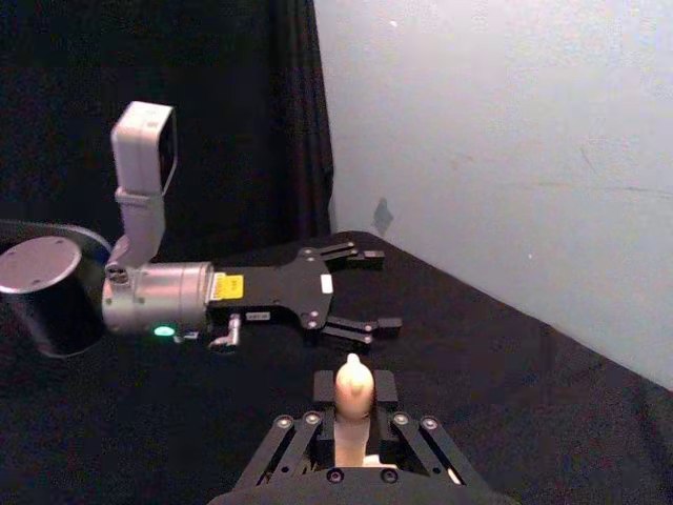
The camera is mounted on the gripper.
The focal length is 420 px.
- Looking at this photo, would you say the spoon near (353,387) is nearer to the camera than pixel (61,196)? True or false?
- True.
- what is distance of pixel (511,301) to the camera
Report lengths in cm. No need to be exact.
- 55 cm.
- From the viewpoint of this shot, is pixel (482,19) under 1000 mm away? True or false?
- True.
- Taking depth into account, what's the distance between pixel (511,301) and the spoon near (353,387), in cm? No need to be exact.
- 46 cm.
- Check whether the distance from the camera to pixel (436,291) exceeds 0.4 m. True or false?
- True.
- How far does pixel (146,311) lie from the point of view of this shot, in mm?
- 303 mm.
